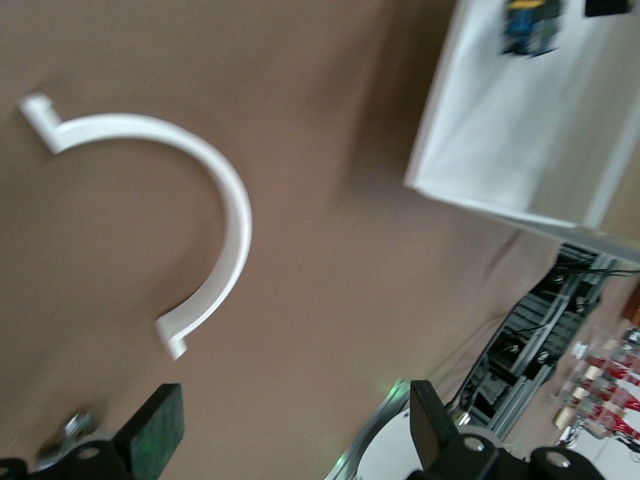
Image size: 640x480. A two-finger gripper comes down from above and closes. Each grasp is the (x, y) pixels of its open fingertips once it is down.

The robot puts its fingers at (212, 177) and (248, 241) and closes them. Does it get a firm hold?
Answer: No

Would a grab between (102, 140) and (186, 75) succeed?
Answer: No

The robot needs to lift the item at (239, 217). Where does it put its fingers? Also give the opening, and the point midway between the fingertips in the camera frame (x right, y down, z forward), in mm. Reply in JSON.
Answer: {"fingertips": [[210, 203], [248, 186]], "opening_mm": 32, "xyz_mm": [-69, -37, 288]}

